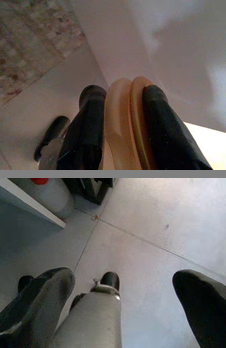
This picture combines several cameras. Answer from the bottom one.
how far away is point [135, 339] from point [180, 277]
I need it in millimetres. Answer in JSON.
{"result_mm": 604}
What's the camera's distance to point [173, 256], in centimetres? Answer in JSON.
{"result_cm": 61.7}
